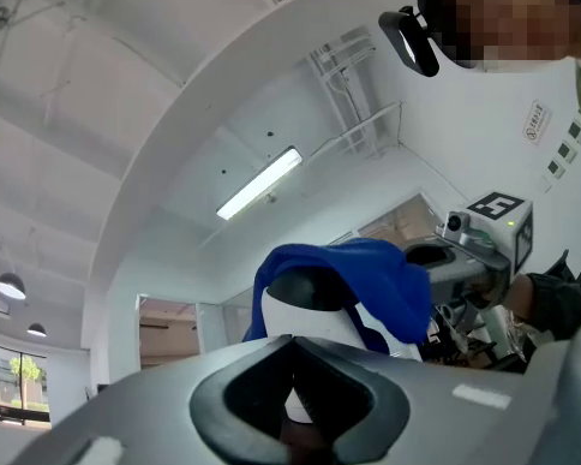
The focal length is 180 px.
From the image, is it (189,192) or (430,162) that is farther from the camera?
(189,192)

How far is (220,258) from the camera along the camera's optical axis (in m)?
3.367

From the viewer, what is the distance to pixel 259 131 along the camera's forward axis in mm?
2183

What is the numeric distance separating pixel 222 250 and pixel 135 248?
1.583 m

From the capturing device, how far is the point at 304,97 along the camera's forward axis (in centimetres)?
196.2

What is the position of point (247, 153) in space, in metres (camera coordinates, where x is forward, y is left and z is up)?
(2.286, 0.557, 1.051)

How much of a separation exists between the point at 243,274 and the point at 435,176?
309.6cm

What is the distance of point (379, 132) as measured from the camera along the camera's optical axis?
7.955 ft

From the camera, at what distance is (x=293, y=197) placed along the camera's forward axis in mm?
2959

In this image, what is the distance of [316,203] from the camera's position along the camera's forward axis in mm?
2684

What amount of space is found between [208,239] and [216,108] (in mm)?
2422

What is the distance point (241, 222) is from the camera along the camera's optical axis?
11.182 ft

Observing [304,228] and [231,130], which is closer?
[231,130]

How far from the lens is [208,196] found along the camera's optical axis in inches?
108.04

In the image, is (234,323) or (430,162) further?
(234,323)

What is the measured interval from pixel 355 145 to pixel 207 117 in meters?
2.439

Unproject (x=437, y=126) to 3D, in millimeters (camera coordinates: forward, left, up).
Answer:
(1336, -1388, 1047)
